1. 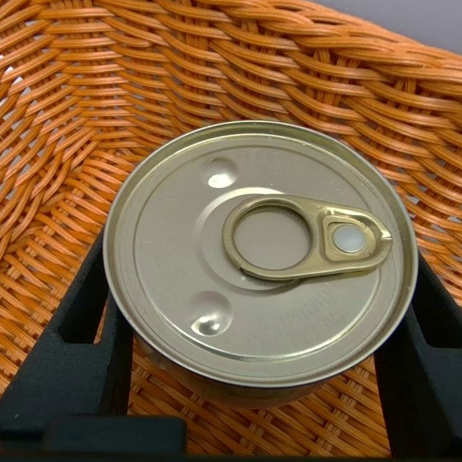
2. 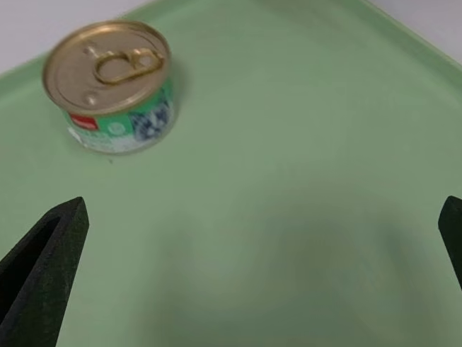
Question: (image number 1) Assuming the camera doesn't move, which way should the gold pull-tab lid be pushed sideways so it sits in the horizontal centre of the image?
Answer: Left.

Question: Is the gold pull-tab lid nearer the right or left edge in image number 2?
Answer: Left.

